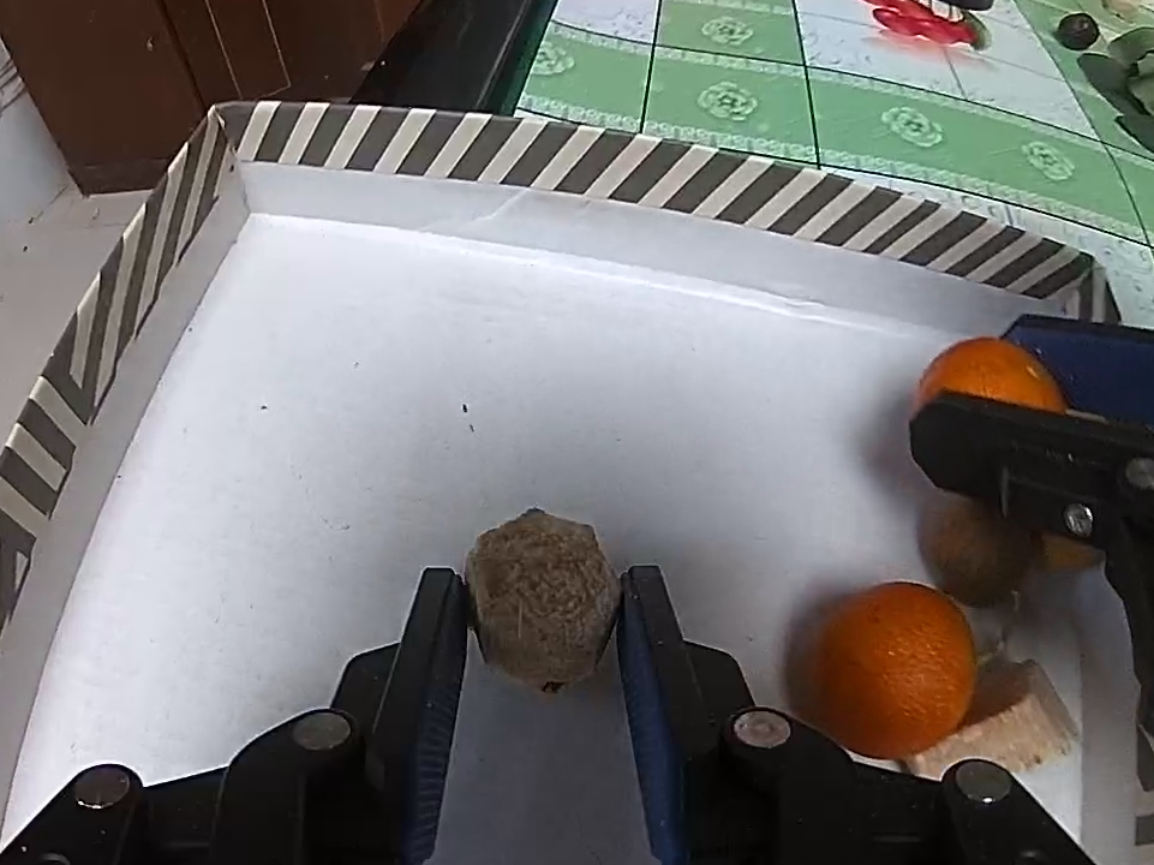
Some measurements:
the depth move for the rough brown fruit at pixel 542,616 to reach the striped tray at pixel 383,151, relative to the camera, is farther
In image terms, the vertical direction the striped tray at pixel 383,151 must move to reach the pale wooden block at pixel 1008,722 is down.
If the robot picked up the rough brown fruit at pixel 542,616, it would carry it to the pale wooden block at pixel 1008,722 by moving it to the right in the frame.
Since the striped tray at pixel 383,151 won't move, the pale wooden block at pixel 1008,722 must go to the left in the image to meet it.
